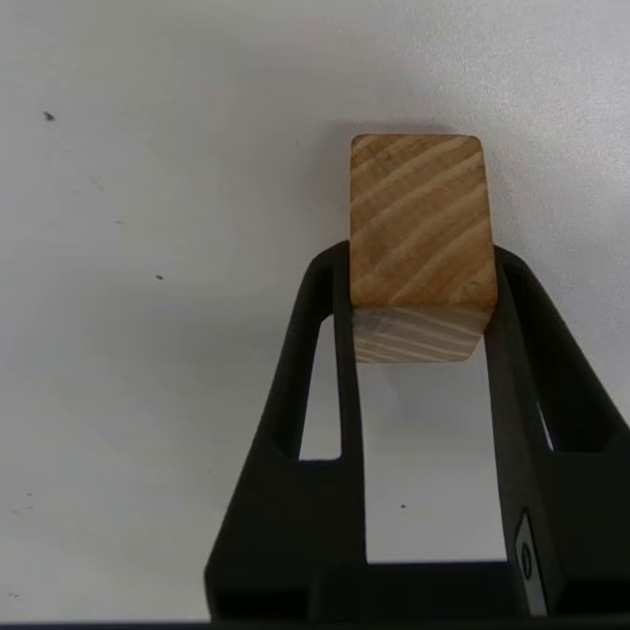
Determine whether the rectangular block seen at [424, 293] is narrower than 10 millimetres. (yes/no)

no

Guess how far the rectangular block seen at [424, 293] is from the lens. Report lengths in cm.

I'd estimate 10.1 centimetres.

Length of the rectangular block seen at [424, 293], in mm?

around 43 millimetres

